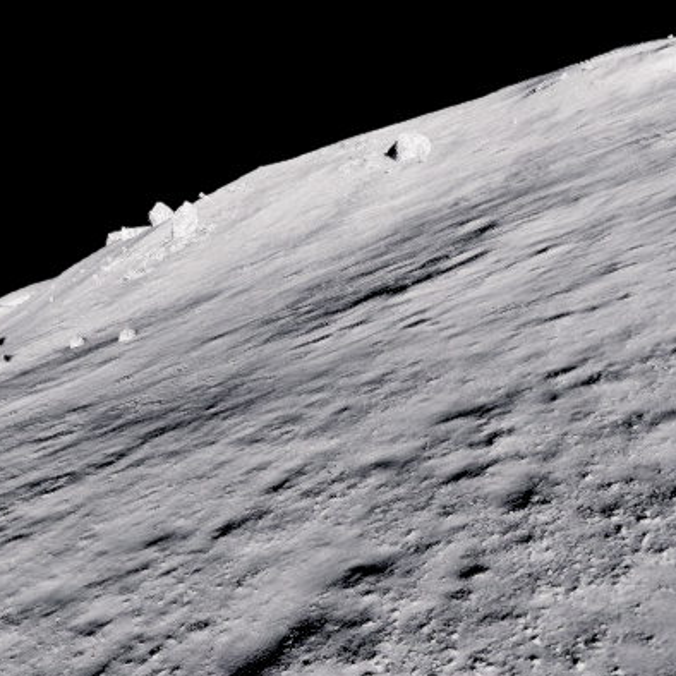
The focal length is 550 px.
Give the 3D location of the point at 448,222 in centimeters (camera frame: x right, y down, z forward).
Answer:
(563, -592, 3052)

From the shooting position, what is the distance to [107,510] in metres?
10.6

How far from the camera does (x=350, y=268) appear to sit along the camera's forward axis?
1107 inches

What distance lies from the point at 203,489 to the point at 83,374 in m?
20.0

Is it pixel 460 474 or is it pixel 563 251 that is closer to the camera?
pixel 460 474

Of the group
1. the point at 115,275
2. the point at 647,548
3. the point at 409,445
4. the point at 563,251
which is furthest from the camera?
the point at 115,275

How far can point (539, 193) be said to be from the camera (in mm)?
29067

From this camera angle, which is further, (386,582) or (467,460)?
(467,460)

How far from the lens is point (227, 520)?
8.73 metres

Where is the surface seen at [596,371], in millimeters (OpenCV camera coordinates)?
(4327, 625, 9829)

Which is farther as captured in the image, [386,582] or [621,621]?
[386,582]

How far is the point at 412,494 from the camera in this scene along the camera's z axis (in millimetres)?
7874

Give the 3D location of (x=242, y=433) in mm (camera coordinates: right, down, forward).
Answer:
(-2213, 2198, 12231)

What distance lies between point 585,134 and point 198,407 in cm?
3598

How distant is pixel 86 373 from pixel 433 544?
2493 centimetres

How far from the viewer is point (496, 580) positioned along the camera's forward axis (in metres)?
5.84

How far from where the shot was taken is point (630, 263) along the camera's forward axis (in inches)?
581

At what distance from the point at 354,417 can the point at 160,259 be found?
47.3 meters

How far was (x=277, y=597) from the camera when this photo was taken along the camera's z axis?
6548mm

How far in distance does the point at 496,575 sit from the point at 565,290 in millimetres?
9957

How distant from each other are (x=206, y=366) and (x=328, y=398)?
327 inches

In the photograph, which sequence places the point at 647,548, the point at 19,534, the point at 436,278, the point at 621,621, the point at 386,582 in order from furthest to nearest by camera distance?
1. the point at 436,278
2. the point at 19,534
3. the point at 386,582
4. the point at 647,548
5. the point at 621,621

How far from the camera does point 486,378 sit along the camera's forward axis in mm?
10943
